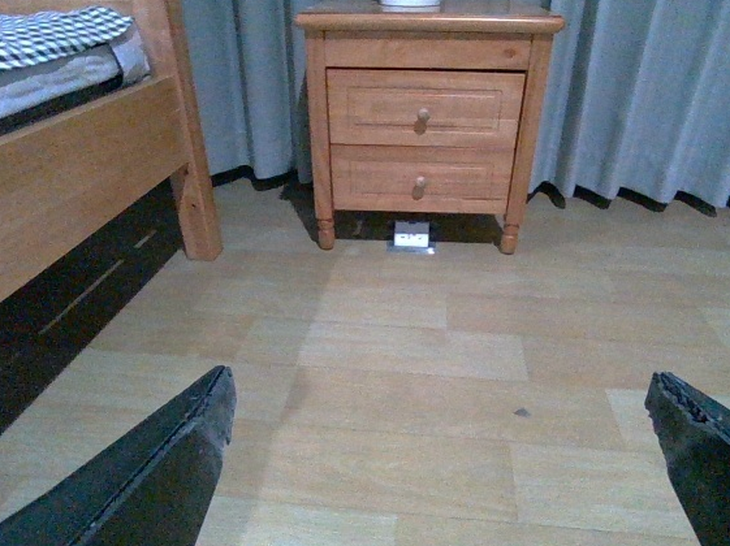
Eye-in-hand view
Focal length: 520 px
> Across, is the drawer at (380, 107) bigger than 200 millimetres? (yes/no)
No
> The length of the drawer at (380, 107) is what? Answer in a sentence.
That's around 372 millimetres.
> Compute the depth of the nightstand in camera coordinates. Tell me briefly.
1001 millimetres.
